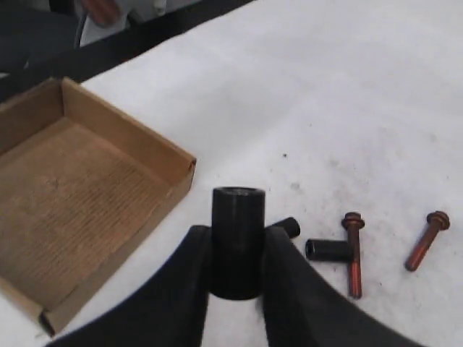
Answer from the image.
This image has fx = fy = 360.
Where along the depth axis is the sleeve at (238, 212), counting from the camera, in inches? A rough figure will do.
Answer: It's 4 in away.
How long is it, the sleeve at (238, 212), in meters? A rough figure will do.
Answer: close to 0.03 m
